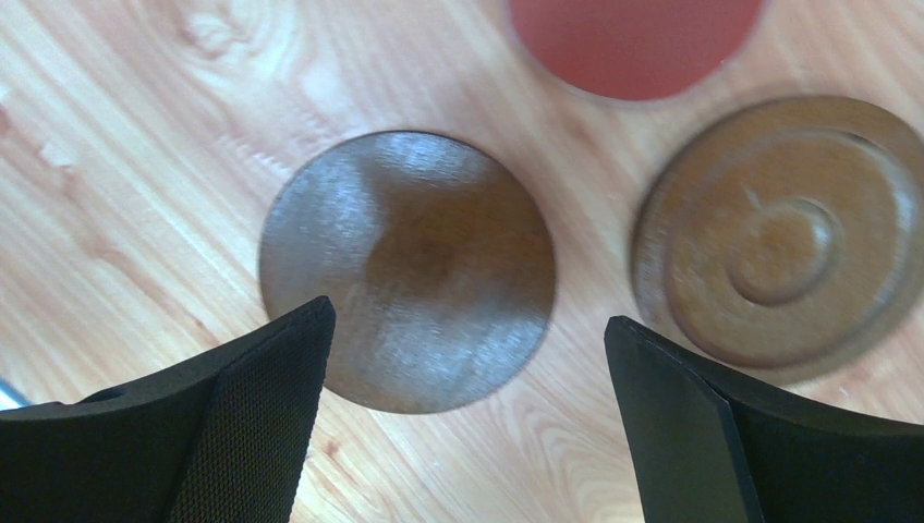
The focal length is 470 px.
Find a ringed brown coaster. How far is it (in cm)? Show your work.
Position in the image: (405, 231)
Opposite edges: (319, 155), (503, 384)
Size in pixels = √((503 - 319)² + (384 - 155)²) = 294 px
Real size ≈ 11.4 cm
Distance = focal length · real size / size in pixels = 470 · 11.4 / 294 = 18.2 cm
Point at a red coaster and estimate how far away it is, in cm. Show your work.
Position in the image: (630, 49)
Opposite edges: (529, 50), (736, 50)
Size in pixels = 736 - 529 = 207 px
Real size ≈ 6.9 cm
Distance = focal length · real size / size in pixels = 470 · 6.9 / 207 = 15.7 cm
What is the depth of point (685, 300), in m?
0.176
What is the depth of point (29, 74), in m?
0.162
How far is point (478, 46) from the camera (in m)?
0.159
